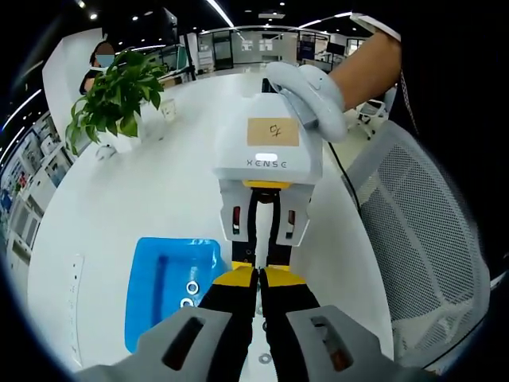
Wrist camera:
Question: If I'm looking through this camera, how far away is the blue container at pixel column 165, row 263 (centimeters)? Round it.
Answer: 21 centimeters

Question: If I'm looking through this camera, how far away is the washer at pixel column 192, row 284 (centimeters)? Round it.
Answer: 19 centimeters

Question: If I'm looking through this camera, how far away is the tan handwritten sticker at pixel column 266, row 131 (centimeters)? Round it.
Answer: 8 centimeters

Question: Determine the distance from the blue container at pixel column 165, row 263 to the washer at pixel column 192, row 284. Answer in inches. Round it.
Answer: 2 inches

